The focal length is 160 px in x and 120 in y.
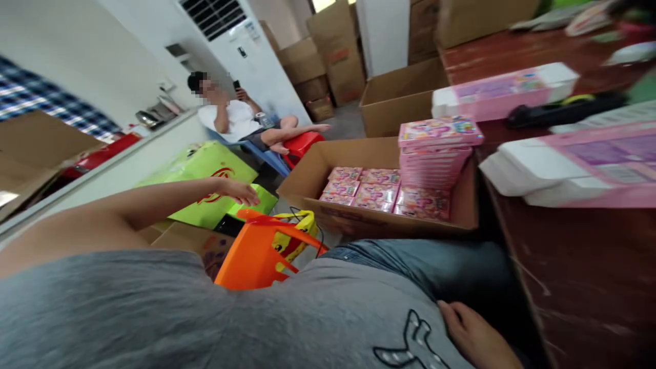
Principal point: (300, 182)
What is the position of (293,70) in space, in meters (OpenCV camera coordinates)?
(-0.079, -1.600, 1.750)

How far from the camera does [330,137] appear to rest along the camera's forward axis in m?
1.954

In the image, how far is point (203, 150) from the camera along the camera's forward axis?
3.388 feet

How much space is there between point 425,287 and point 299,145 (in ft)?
3.891

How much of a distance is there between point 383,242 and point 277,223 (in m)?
0.289

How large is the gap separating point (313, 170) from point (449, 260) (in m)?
0.681

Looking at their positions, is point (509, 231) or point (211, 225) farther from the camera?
point (211, 225)

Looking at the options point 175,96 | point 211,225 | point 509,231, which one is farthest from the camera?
point 175,96

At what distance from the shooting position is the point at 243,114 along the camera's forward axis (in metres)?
1.398

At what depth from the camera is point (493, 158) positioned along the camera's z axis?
0.382m

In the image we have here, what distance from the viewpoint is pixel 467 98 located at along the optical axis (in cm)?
51.1

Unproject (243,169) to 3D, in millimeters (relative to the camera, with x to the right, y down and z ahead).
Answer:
(-429, -137, 1222)

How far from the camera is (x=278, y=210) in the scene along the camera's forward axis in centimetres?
137.0

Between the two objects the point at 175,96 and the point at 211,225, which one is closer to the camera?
the point at 211,225

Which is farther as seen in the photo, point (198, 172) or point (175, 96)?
point (175, 96)

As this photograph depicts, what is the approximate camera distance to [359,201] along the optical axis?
2.604 ft

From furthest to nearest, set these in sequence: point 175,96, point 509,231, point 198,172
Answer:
point 175,96 > point 198,172 > point 509,231

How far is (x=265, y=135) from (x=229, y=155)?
32.4cm

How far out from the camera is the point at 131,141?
1.343 meters

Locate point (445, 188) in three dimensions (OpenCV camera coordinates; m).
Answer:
(0.604, 0.025, 0.678)

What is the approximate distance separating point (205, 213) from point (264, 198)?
43.3 centimetres

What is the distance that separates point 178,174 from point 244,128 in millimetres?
732

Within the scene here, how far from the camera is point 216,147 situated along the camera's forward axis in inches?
42.67
